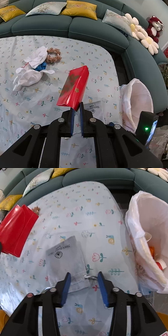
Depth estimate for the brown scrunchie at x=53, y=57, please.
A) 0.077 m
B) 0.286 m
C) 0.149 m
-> B) 0.286 m
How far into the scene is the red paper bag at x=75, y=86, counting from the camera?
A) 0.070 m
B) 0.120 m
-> B) 0.120 m
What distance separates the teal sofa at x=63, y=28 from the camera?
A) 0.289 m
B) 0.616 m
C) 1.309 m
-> B) 0.616 m
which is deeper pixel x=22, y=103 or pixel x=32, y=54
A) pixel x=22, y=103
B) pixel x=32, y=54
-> B) pixel x=32, y=54
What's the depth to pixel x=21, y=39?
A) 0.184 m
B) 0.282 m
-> B) 0.282 m
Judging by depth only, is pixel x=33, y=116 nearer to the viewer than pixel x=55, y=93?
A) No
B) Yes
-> B) Yes
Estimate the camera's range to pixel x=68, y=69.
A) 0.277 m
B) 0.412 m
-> A) 0.277 m
